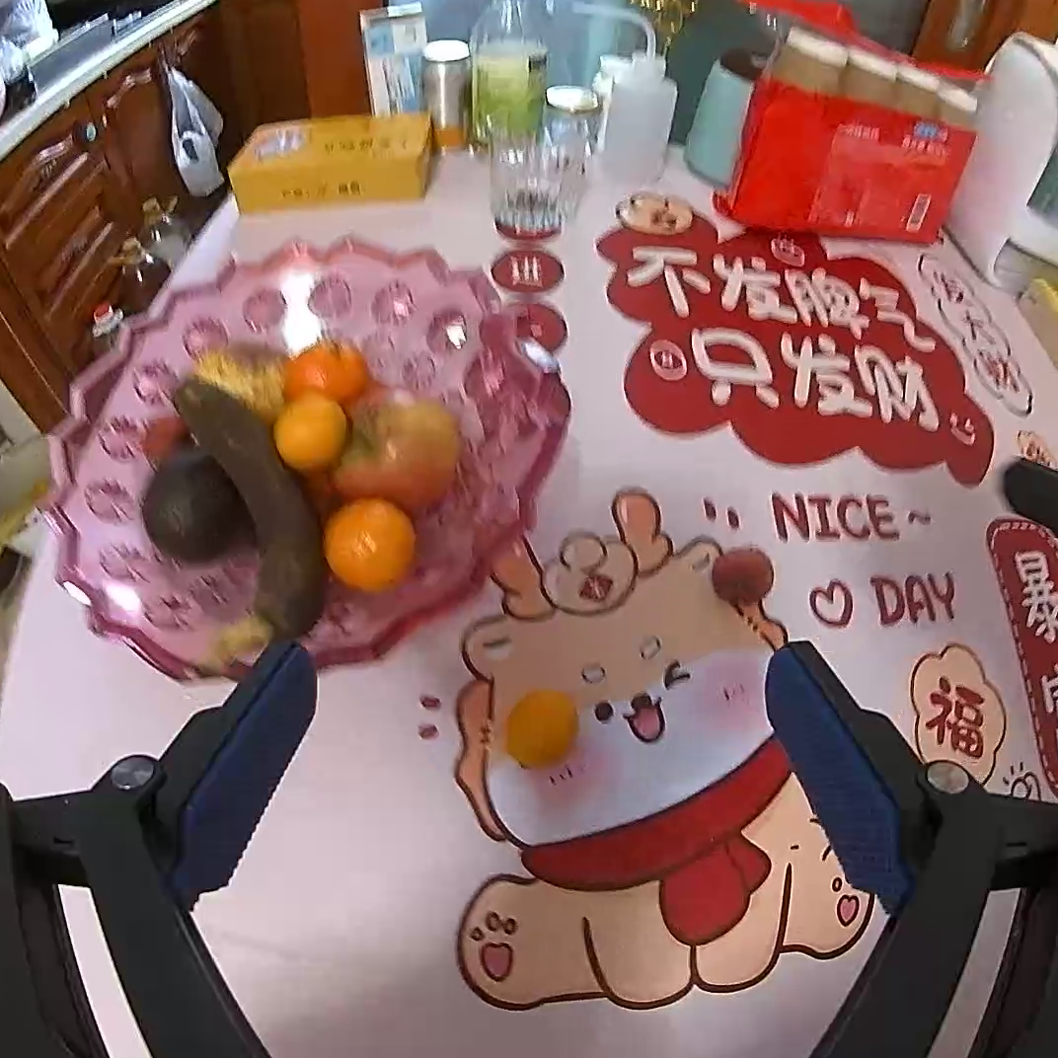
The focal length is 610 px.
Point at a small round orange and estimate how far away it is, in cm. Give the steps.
Position in the image: (369, 538)
Edges: (370, 499), (370, 591)
Apparent size = 591 - 499 = 92 px
Actual size ≈ 4.0 cm
Depth = focal length · actual size / apparent size = 610 · 4.0 / 92 = 26.5 cm
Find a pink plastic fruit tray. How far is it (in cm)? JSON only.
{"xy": [429, 324], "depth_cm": 35.0}
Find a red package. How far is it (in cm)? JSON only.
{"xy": [824, 164], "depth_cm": 44.0}
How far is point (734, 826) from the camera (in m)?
0.246
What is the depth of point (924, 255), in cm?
53.5
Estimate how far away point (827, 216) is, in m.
0.489
